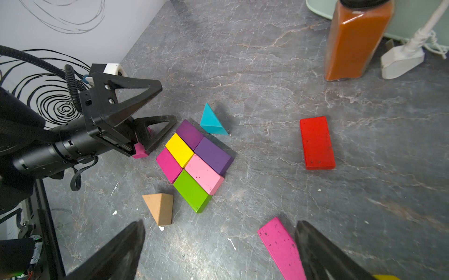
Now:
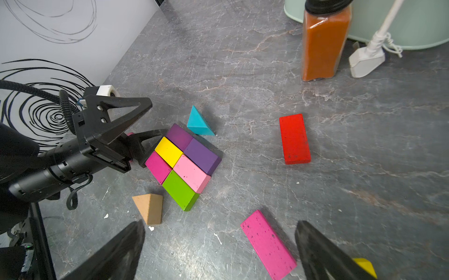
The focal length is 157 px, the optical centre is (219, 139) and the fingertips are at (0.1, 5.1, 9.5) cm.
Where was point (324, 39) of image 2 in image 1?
[357, 35]
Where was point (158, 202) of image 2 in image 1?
[169, 202]
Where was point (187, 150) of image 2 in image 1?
[198, 149]
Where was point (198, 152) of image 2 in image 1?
[211, 152]
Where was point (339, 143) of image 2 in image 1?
[367, 149]
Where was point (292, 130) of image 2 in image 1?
[315, 134]
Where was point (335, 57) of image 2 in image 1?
[366, 56]
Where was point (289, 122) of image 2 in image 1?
[311, 124]
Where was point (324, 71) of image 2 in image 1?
[351, 70]
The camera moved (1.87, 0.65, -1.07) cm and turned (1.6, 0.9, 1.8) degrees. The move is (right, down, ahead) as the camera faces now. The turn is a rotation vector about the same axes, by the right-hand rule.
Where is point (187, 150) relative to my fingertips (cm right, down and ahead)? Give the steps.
Same point in image 1: (198, 149)
Lens distortion: small
With the camera's turn undone = (198, 149) rotated by (-1.6, -0.9, -1.8) degrees = (196, 154)
Shift in x = 196 - 187 = 9 px, too small to triangulate
Depth by eye: about 26.3 cm
Right of the camera = (x - centre x) * depth / focal length = (187 - 219) * 26.3 / 157 = -5.4 cm
Down from the camera = (y - centre y) * depth / focal length = (150 - 139) * 26.3 / 157 = 1.8 cm
Offset = (right, down, depth) - fingertips = (-5.4, 1.8, 26.3) - (0.1, 5.1, 9.5) = (-5.5, -3.3, 16.8) cm
Is that point where the fingertips would close? no
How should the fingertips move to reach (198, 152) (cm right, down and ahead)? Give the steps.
Same point in image 1: (211, 152)
Lens distortion: small
With the camera's turn undone = (211, 152) rotated by (-1.6, -0.9, -1.8) degrees = (209, 157)
Shift in x = 209 - 198 = 11 px
Pixels from centre = 209 - 219 = -10 px
Depth = (focal length * move right - pixels from centre * move ahead) / shift = (157 * 1.87 - (-10) * (-1.07)) / 11 = (293.59 - 10.7) / 11 = 282.89 / 11 = 25.7 cm
Right of the camera = (x - centre x) * depth / focal length = (198 - 219) * 25.7 / 157 = -3.4 cm
Down from the camera = (y - centre y) * depth / focal length = (152 - 139) * 25.7 / 157 = 2.1 cm
Offset = (right, down, depth) - fingertips = (-3.4, 2.1, 25.7) - (0.1, 5.1, 9.5) = (-3.5, -3.0, 16.2) cm
Is that point where the fingertips would close? no
